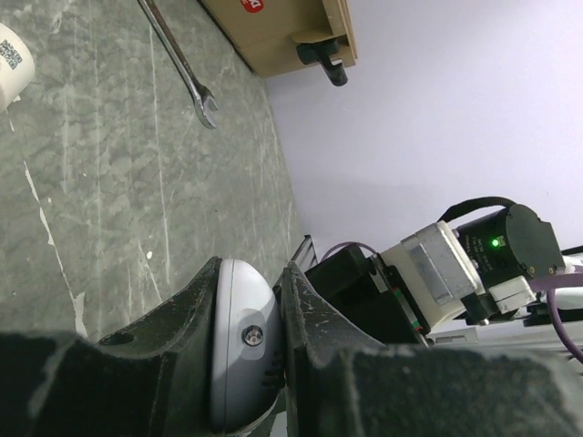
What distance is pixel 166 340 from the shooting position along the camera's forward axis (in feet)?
0.249

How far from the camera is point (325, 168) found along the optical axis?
0.799 meters

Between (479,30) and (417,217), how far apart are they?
346 millimetres

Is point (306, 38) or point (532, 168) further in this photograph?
point (532, 168)

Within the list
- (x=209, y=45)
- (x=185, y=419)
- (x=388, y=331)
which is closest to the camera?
(x=185, y=419)

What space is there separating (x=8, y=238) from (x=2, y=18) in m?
0.128

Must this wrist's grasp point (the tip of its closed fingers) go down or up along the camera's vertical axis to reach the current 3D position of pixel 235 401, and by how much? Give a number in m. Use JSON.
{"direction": "down", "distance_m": 0.027}

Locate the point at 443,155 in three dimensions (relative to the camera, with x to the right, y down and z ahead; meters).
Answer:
(0.284, -0.119, 0.751)

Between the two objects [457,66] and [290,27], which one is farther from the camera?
[457,66]

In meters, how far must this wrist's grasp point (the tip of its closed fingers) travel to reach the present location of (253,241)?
0.390

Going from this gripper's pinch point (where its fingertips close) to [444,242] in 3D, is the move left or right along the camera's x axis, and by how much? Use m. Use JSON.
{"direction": "right", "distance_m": 0.096}

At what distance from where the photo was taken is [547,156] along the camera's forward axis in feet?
2.383

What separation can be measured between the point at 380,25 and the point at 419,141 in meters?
0.224

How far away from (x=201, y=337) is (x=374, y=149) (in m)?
0.723

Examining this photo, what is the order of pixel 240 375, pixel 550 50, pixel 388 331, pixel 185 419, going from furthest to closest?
1. pixel 550 50
2. pixel 388 331
3. pixel 240 375
4. pixel 185 419

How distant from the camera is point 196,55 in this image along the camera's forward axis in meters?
0.468

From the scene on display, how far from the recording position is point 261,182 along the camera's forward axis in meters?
0.615

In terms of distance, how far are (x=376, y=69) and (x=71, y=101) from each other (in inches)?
23.80

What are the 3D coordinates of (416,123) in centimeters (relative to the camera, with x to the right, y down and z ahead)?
(23.3, -17.8, 74.6)

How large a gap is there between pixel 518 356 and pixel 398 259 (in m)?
0.233

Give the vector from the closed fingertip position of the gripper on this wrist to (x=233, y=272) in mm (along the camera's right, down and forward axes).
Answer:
(-4, -2, -33)

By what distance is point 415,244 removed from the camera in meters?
0.227

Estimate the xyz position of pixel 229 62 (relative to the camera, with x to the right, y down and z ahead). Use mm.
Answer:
(-93, -231, 577)

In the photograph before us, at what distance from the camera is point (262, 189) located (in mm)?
615

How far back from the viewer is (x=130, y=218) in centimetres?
29.3

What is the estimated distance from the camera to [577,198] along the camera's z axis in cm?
73.7

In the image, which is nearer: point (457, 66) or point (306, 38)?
point (306, 38)
